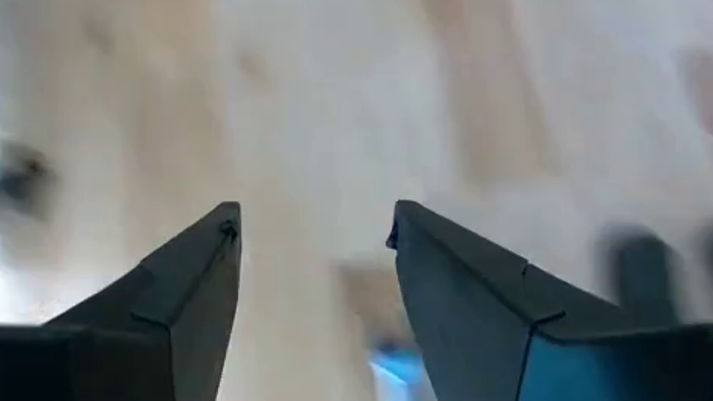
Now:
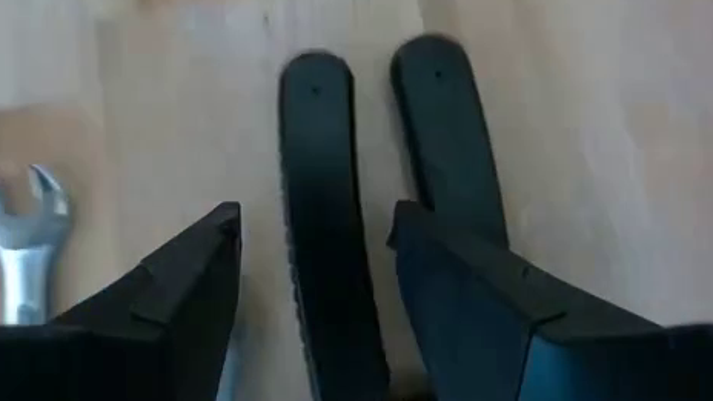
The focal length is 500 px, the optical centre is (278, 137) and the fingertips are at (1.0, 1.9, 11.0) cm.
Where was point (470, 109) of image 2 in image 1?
out of view
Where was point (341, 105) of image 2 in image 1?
[657, 268]
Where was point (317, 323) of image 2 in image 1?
out of view
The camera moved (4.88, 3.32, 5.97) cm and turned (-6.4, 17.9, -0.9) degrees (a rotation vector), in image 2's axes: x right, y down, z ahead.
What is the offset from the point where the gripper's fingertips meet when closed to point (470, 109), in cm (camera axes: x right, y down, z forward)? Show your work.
Same point in image 1: out of view, so can't triangulate
Depth by eye ≈ 11.8 cm
Right of the camera = (x - centre x) * depth / focal length = (470 - 278) * 11.8 / 500 = 4.5 cm
Down from the camera = (y - centre y) * depth / focal length = (109 - 137) * 11.8 / 500 = -0.7 cm
From the fingertips = (right, down, depth) - fingertips = (4.5, -0.7, 11.8) - (1.0, 1.9, 11.0) = (3.5, -2.6, 0.8) cm
Is that point where the fingertips would close? no
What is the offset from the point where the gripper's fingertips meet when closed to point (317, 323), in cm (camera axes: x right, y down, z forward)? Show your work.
Same point in image 1: out of view, so can't triangulate
Depth by eye ≈ 11.4 cm
Right of the camera = (x - centre x) * depth / focal length = (317 - 278) * 11.4 / 500 = 0.9 cm
Down from the camera = (y - centre y) * depth / focal length = (323 - 137) * 11.4 / 500 = 4.2 cm
From the fingertips = (right, down, depth) - fingertips = (0.9, 4.2, 11.4) - (1.0, 1.9, 11.0) = (-0.1, 2.3, 0.4) cm
Is that point where the fingertips would close? no
